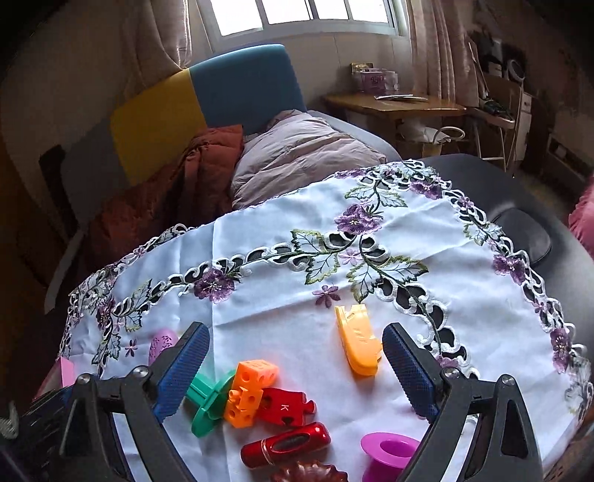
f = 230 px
1. Wider than 17 millimeters? I mean the orange clip. Write 1 for yes and 0 for no.
1
2. how far away is the orange clip at x=358, y=343 from the orange block at x=252, y=394
Give it in millimetres. A rough figure will do.
98 millimeters.
3. Quick one: depth of the red tube? Give it in millimetres. A rough figure will do.
131 millimeters.
4. From the camera, how far is the orange block? Give it in millimetres. A rough figure will do.
161 millimeters.
